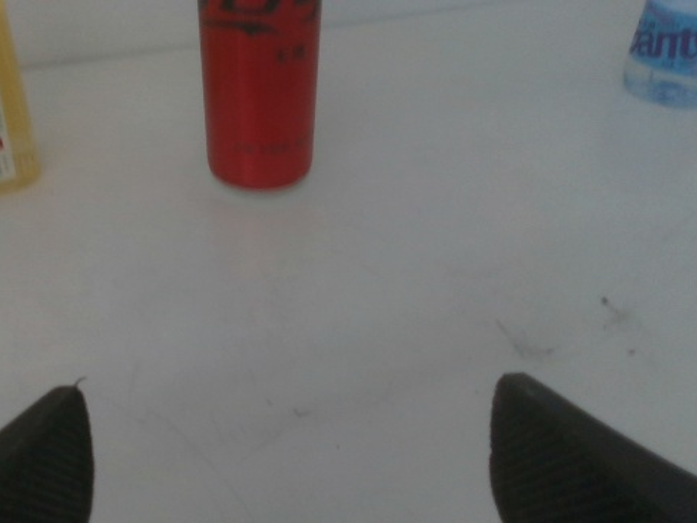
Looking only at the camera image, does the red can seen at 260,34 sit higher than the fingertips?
yes
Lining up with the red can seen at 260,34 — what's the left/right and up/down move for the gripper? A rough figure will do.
1 cm to the left and 6 cm up
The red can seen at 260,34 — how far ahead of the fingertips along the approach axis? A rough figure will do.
20 cm
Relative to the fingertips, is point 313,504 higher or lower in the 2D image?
lower
